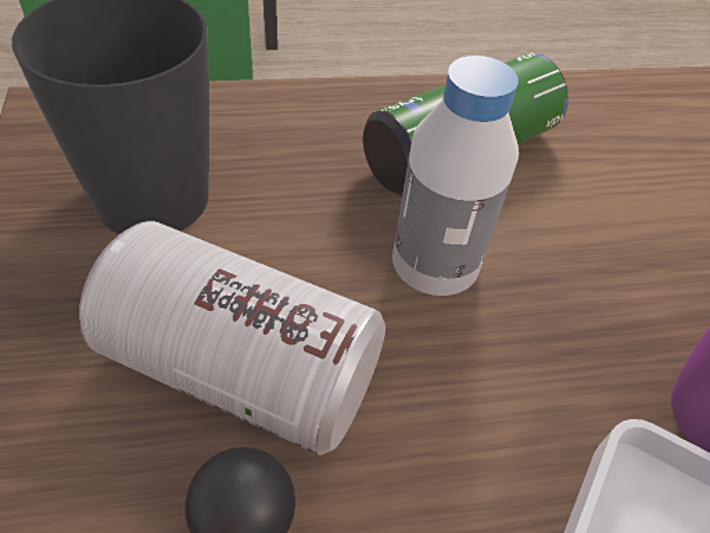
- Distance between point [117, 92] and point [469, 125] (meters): 0.153 m
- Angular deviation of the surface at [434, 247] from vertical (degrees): 0°
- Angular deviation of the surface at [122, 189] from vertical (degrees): 7°
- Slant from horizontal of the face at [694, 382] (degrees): 85°
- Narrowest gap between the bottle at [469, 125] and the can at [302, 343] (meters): 0.054 m
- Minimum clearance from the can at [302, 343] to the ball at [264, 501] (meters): 0.009 m
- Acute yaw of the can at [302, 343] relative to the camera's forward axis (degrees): 71°
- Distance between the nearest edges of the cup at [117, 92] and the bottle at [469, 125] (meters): 0.105 m
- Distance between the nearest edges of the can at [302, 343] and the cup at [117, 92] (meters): 0.031 m
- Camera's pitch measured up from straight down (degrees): 40°
